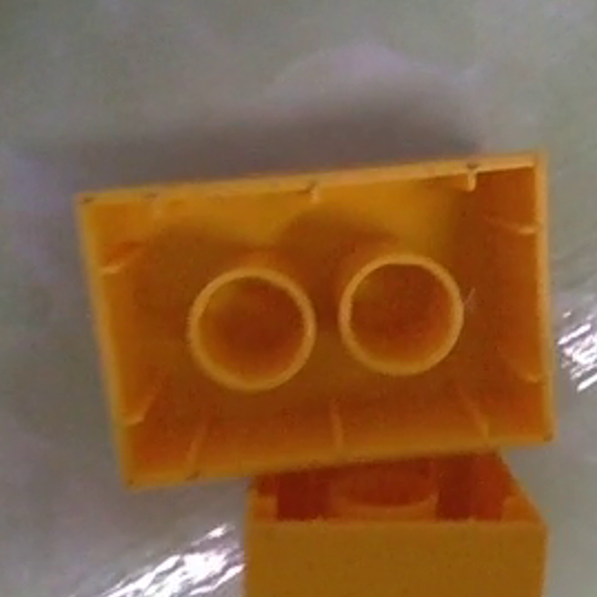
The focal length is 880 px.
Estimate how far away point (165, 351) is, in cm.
10.2
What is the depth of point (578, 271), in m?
0.115
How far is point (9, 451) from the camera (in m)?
0.115
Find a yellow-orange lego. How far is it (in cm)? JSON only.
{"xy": [360, 265], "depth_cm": 9.5}
